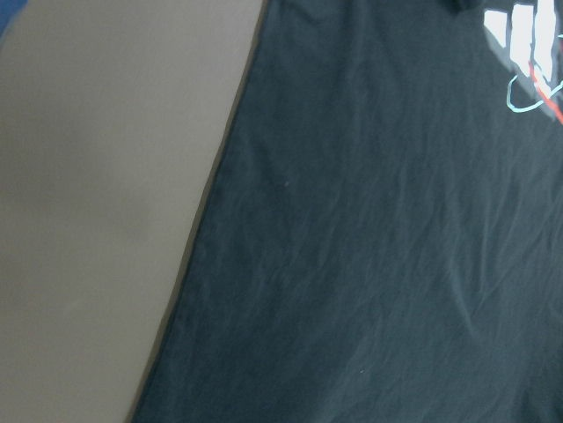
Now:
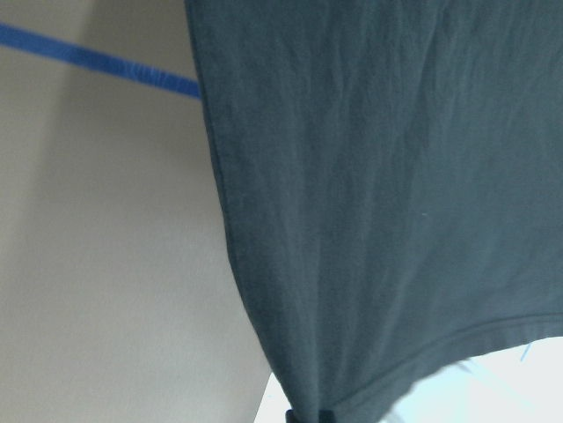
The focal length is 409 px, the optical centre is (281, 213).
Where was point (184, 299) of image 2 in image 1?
out of view
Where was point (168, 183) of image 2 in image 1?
out of view
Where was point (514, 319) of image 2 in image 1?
out of view
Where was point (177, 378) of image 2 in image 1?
out of view
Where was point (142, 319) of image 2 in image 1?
out of view
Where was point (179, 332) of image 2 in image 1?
out of view
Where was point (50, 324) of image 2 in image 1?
out of view
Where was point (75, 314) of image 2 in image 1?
out of view
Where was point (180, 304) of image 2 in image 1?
out of view
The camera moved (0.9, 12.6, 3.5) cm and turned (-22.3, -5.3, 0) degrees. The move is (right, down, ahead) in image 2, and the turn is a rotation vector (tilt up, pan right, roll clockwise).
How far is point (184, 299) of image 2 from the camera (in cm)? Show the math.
In image 1: out of view, so can't triangulate
Depth by eye ≈ 30.6 cm
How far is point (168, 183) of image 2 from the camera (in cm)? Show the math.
In image 1: out of view, so can't triangulate
Depth by eye ≈ 26.3 cm
